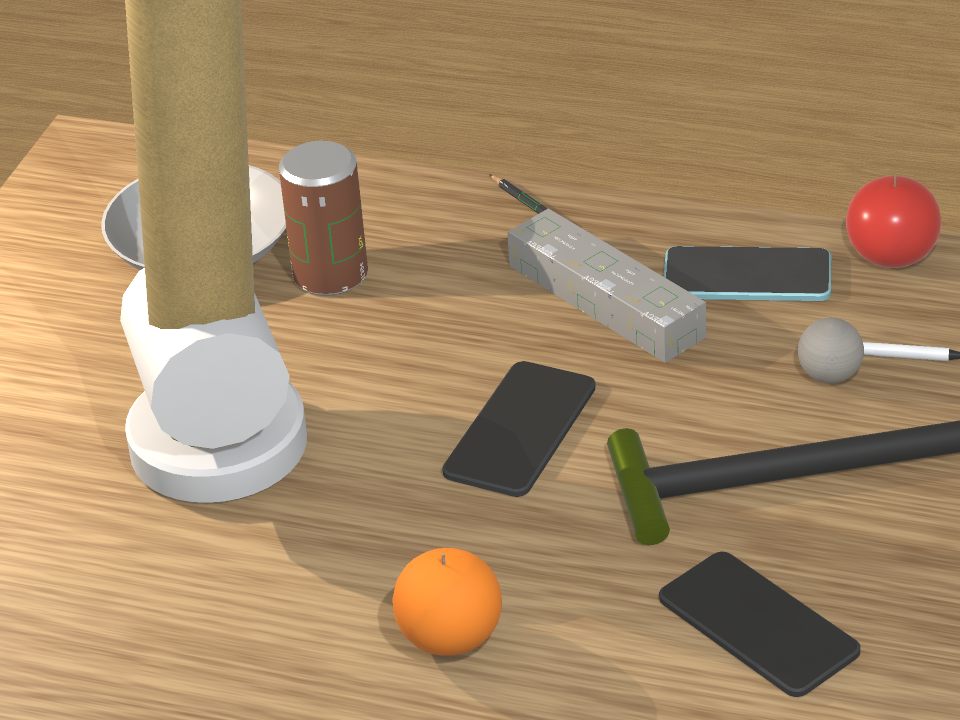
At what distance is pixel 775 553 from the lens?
6.798ft

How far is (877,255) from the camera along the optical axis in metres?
2.314

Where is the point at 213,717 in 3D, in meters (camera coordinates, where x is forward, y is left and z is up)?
(1.971, 0.192, -0.258)

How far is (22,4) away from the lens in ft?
14.593

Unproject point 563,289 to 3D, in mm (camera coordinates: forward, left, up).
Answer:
(2329, -71, 60)

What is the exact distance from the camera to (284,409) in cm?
218.8

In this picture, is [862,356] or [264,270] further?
[264,270]

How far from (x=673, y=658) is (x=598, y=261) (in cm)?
44.3

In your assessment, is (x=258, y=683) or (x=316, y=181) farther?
(x=316, y=181)

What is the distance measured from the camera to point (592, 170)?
3.977 m

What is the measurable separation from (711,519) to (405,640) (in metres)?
0.263

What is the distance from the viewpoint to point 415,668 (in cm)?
199.8

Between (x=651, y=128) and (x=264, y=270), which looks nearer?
(x=264, y=270)

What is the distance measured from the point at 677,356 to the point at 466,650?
395mm

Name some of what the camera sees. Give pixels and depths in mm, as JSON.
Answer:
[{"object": "ball", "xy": [830, 350], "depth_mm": 2192}, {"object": "pencil", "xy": [519, 194], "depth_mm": 2451}]

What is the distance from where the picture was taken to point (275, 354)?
209.6 cm

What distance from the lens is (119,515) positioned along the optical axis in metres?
2.152

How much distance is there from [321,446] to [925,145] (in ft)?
6.471
